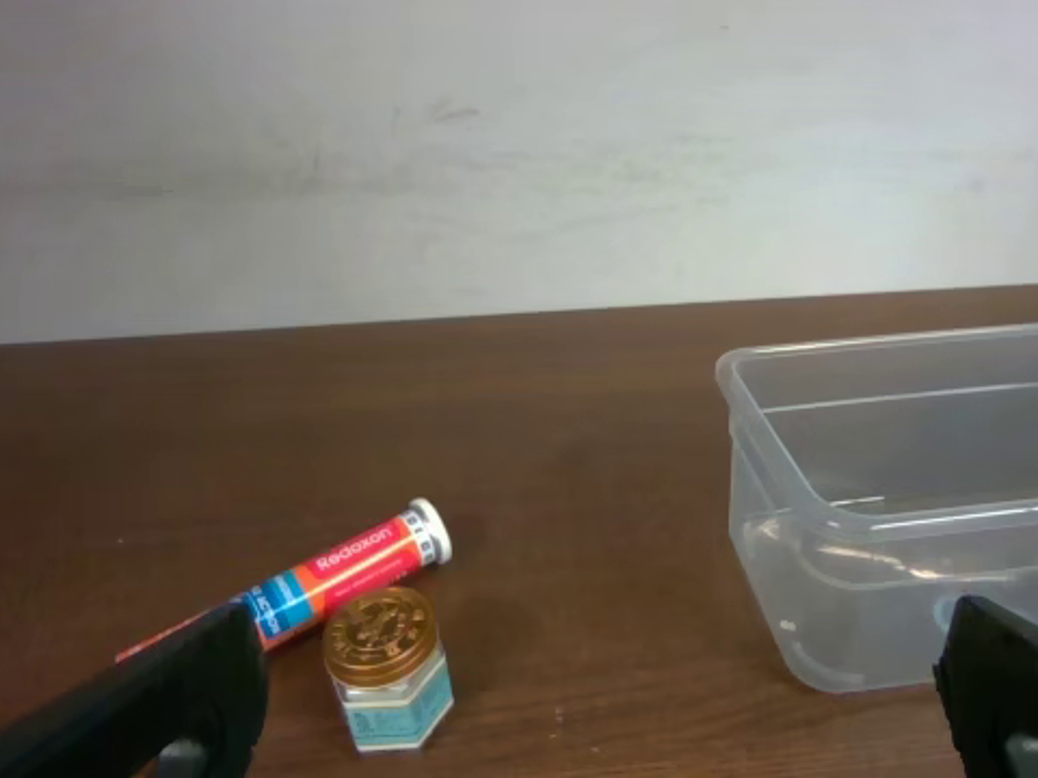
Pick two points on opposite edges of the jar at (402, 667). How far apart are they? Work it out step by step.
Physical size ≈ 3.9 cm
Opposite edges: (333, 686), (444, 657)
Size in pixels = sqrt((444 - 333)^2 + (686 - 657)^2) = 115 px
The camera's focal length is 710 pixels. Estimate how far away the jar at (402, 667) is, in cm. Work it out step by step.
Depth = focal length * physical size / size in pixels = 710 * 3.9 / 115 = 24.1 cm
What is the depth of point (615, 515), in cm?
38.3
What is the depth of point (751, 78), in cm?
55.0
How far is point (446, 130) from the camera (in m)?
0.54
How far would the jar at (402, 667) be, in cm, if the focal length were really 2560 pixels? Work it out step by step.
Depth = focal length * physical size / size in pixels = 2560 * 3.9 / 115 = 86.8 cm
